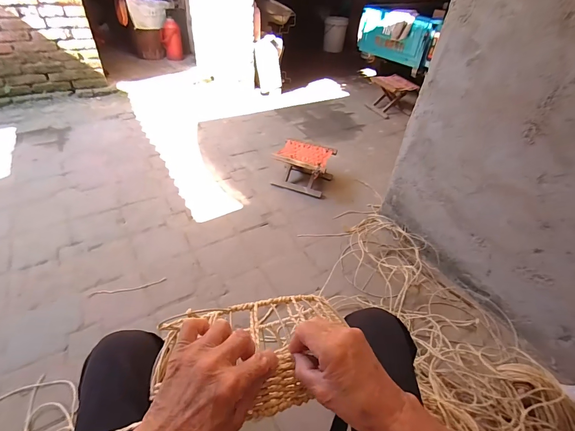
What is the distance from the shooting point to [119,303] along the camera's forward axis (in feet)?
3.402

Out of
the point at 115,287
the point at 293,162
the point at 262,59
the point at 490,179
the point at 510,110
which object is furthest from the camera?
the point at 262,59

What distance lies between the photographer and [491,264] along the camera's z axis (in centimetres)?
110.2

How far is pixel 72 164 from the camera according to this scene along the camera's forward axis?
1688mm

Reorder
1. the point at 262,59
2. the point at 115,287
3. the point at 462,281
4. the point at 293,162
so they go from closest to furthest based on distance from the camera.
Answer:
the point at 115,287
the point at 462,281
the point at 293,162
the point at 262,59

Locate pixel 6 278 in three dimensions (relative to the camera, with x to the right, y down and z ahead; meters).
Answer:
(-1.042, 0.234, 1.117)

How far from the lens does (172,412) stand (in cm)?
26.1

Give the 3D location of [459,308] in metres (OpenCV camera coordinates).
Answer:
(0.671, 0.362, 1.173)

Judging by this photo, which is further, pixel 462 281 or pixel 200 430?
pixel 462 281

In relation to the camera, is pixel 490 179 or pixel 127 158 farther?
pixel 127 158

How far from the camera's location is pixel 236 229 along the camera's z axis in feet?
4.567

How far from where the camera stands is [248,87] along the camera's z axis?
264.5 centimetres

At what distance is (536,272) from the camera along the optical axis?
3.216 feet

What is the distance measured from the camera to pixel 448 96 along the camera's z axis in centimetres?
101.3

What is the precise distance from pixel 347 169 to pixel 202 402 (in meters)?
1.768

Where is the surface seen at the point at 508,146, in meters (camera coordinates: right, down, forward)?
(0.667, -0.210, 0.911)

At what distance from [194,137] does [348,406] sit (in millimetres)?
2048

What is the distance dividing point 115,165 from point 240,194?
75.2 centimetres

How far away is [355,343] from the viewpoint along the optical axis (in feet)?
0.979

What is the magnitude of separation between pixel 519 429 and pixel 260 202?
1.227 m

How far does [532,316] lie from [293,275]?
2.763 feet

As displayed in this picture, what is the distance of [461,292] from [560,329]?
1.036 feet
